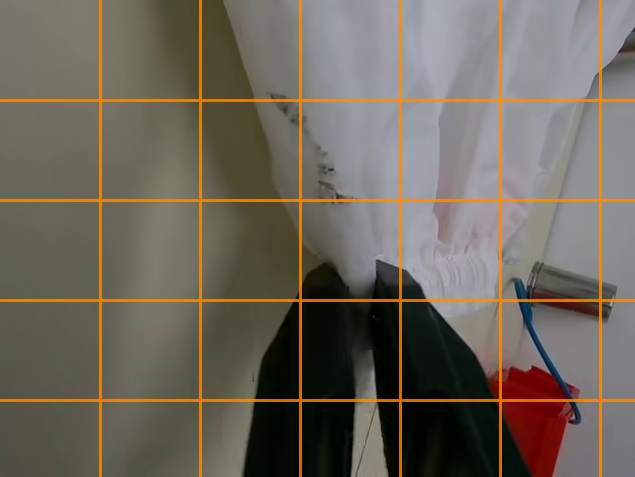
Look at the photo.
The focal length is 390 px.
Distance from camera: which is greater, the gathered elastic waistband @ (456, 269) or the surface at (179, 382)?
Probably the gathered elastic waistband @ (456, 269).
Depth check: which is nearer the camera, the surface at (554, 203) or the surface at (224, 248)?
The surface at (224, 248) is nearer.
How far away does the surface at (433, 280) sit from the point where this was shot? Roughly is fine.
Roughly 132 mm from the viewpoint.
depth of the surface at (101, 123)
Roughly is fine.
That's 63 mm.
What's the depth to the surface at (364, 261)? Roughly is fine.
The surface at (364, 261) sits about 78 mm away.
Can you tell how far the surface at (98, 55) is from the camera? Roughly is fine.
Roughly 61 mm.
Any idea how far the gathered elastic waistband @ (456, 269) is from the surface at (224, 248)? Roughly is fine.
Estimated: 88 mm.
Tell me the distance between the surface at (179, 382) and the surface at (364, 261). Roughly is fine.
I get 46 mm.
